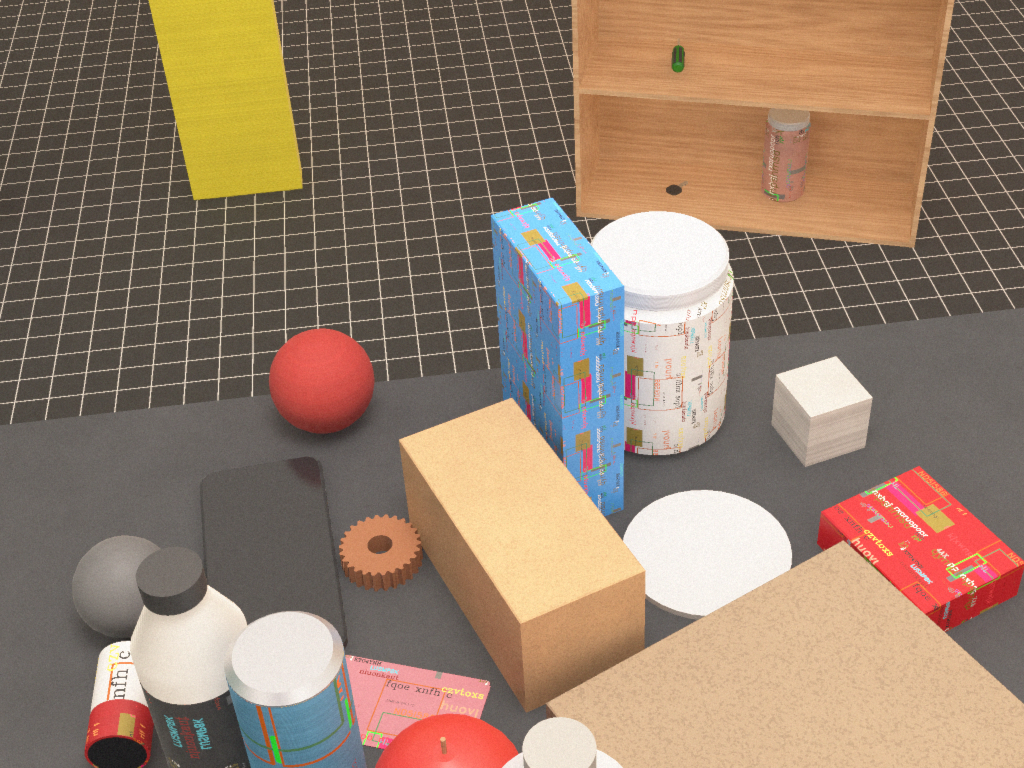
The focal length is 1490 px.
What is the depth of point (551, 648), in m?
0.767
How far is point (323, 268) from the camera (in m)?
2.426
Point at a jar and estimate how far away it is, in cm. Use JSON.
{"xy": [671, 327], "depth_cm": 85.7}
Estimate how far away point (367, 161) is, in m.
2.659
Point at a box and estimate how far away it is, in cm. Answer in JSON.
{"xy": [926, 547], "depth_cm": 82.7}
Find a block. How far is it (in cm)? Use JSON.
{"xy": [821, 411], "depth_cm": 89.4}
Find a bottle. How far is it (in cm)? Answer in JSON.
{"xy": [187, 661], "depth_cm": 68.1}
